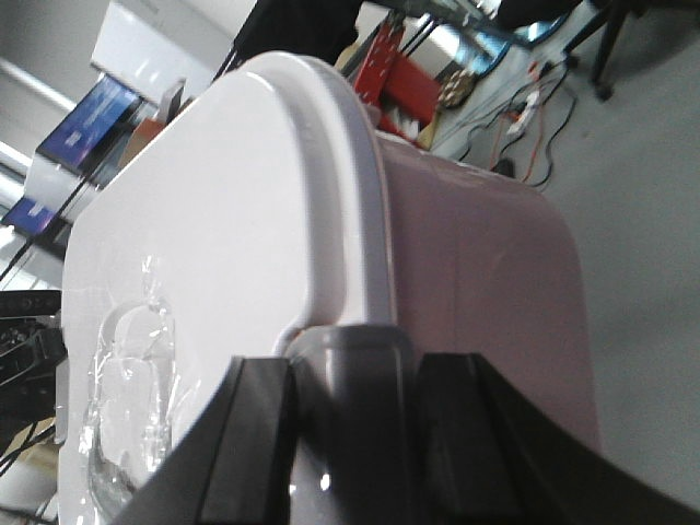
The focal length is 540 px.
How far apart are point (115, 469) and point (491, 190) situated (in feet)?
0.63

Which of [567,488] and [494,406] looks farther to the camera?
[494,406]

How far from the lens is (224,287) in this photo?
18.0 cm

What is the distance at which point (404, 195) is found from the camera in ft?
0.54

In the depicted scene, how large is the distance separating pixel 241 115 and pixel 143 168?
0.09 metres

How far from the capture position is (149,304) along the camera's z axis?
0.22 m

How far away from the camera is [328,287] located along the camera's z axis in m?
0.14

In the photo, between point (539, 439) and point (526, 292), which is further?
point (526, 292)

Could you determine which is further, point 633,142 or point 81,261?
point 633,142

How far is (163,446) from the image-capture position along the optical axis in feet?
0.65

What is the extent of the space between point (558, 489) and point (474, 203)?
5.15 inches

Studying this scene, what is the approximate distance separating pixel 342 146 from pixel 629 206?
138.0 centimetres

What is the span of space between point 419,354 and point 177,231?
11.4 centimetres

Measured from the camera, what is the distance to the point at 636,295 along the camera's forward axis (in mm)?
1299

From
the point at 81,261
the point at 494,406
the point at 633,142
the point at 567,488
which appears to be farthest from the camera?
the point at 633,142

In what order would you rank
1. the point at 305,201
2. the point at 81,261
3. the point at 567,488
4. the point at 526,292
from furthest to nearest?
1. the point at 81,261
2. the point at 526,292
3. the point at 305,201
4. the point at 567,488

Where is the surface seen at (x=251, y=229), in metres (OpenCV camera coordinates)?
(-0.032, -0.005, 0.173)

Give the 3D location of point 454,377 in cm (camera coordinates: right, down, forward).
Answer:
(1.9, 2.4, 9.7)

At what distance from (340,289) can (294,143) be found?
1.87 inches

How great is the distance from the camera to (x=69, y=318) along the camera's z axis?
0.34 m

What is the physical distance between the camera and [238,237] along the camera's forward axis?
0.587 ft

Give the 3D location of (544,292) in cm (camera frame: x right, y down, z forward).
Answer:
(7.5, 1.9, 21.0)

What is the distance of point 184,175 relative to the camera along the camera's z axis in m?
0.22
